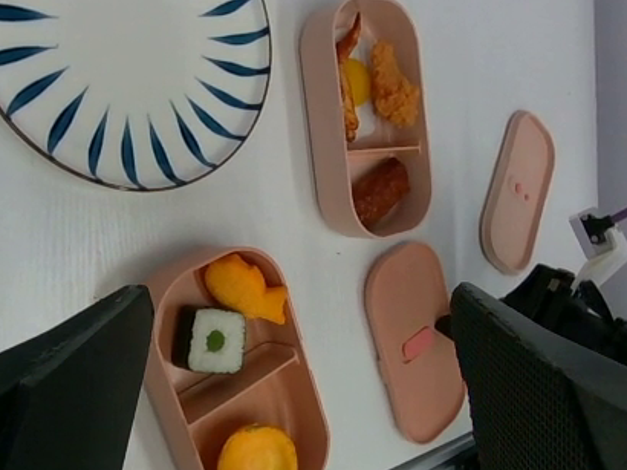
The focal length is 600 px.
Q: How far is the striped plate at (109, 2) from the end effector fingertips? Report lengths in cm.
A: 28.4 cm
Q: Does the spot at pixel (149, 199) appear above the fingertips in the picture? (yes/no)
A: Yes
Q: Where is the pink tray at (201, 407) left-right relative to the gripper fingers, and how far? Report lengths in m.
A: Left 0.060 m
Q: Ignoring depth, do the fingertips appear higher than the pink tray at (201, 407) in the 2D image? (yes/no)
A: Yes
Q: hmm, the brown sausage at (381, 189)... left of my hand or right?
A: Right
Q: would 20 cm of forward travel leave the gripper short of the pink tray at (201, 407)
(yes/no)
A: No
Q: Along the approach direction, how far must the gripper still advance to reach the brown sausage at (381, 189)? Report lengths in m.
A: 0.262 m
